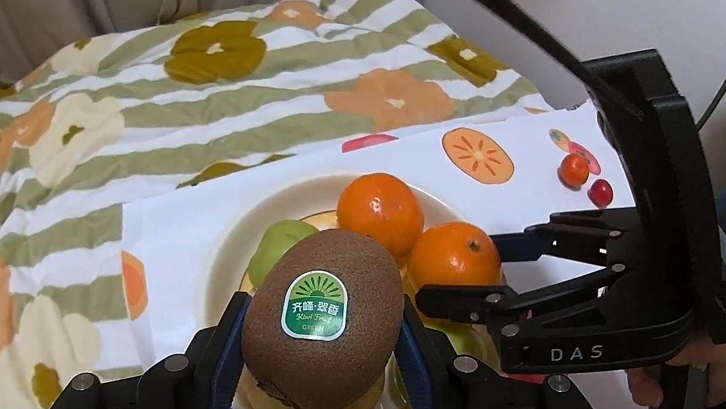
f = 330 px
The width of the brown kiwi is 4.5 centimetres.
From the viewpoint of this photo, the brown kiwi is 8.5 centimetres away.
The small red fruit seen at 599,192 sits 28.5 centimetres from the camera.
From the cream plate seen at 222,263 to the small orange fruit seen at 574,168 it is 37.0 centimetres.
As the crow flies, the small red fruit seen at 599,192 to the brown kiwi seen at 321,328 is 38.6 centimetres.
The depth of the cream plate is 20.5 centimetres.
